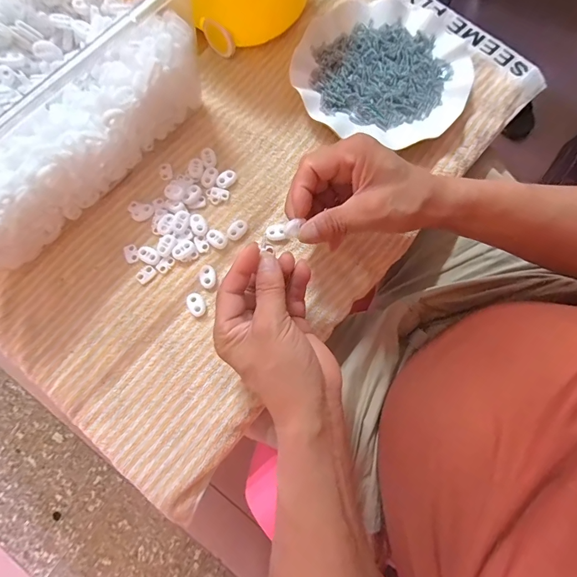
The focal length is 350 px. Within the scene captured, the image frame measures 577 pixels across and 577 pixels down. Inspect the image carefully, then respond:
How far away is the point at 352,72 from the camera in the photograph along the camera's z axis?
37.8 cm

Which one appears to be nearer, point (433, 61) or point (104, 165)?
point (104, 165)

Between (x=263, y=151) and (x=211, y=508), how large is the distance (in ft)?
2.36

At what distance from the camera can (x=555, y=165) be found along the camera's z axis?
3.063 feet

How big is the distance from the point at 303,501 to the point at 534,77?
1.653ft

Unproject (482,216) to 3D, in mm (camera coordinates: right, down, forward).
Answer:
(174, -64, 314)

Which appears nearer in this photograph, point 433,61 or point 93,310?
point 93,310

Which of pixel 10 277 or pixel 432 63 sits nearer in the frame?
pixel 10 277

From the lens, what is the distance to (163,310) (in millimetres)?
334

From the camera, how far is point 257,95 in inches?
15.41

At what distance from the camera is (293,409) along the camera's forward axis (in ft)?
0.76

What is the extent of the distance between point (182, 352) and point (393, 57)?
38.3cm

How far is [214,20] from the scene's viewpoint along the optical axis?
1.182 feet

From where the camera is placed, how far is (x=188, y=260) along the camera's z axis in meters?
0.34

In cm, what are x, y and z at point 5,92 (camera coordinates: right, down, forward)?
(-25.6, -17.8, 31.8)

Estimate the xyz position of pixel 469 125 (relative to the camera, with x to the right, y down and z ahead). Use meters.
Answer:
(0.198, -0.178, 0.384)

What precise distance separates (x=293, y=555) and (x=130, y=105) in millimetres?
364

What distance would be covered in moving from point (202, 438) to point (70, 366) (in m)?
0.14

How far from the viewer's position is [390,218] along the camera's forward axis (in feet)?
0.87

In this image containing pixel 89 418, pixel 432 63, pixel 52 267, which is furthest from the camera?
pixel 432 63

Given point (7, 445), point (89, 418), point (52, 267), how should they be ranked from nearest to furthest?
point (89, 418) → point (52, 267) → point (7, 445)

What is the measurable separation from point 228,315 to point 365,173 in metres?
0.15

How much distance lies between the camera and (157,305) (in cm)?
33.5
